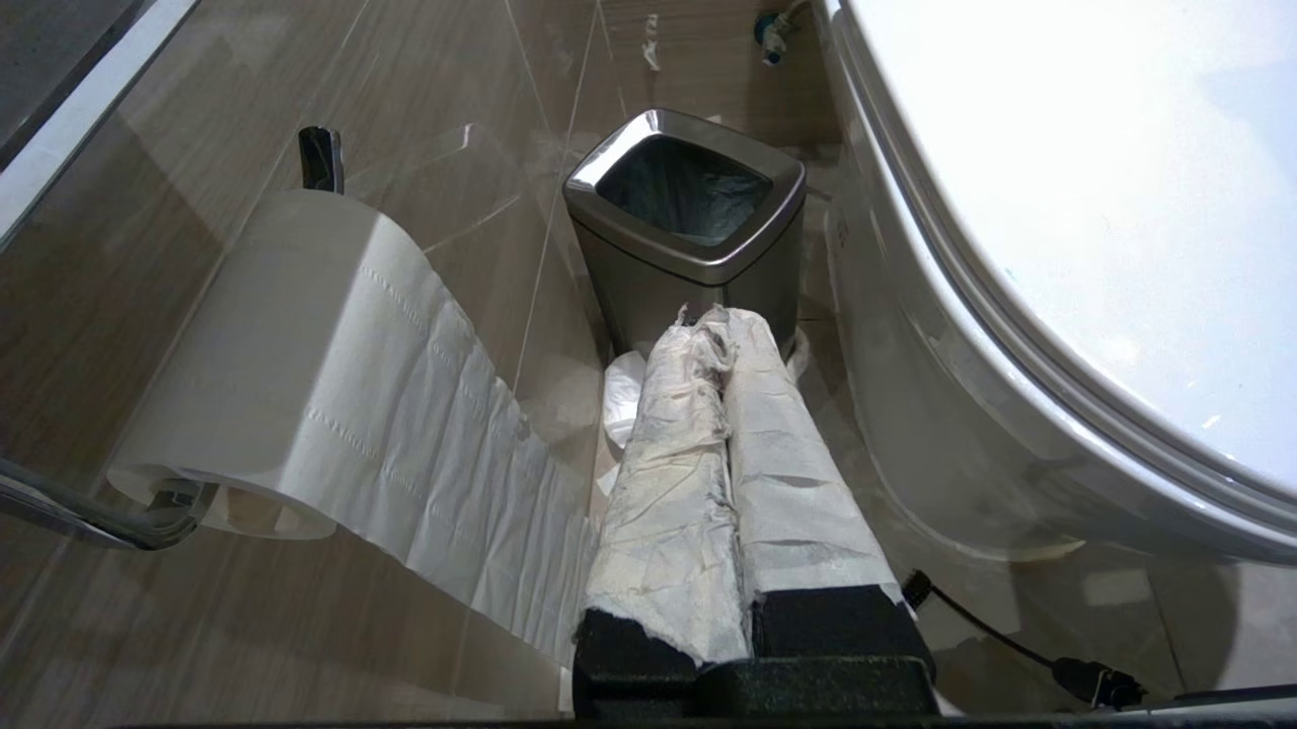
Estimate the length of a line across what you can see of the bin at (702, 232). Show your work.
Real span ≈ 23.7 cm
Endpoints: (576, 232), (800, 233)
Apparent span = sqrt((800 - 576)^2 + (233 - 232)^2) = 224 px
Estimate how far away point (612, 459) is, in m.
0.828
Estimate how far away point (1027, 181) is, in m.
0.397
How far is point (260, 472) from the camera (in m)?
0.168
